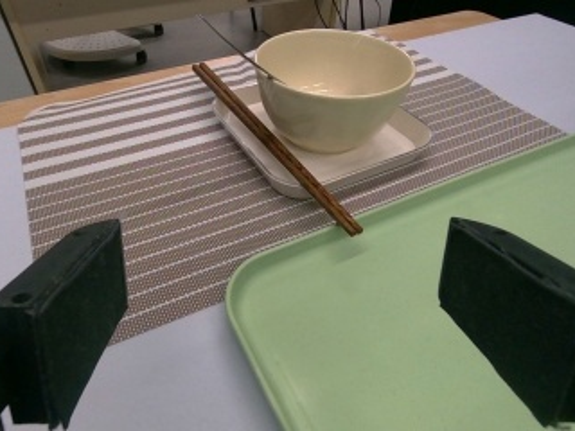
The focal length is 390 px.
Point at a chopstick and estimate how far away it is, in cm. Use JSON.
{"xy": [227, 97], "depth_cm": 34.0}
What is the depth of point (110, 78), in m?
1.69
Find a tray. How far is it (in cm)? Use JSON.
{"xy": [365, 360], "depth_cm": 20.0}
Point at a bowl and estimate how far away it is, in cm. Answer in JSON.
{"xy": [344, 72], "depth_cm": 34.7}
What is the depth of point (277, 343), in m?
0.21
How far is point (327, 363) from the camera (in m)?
0.20
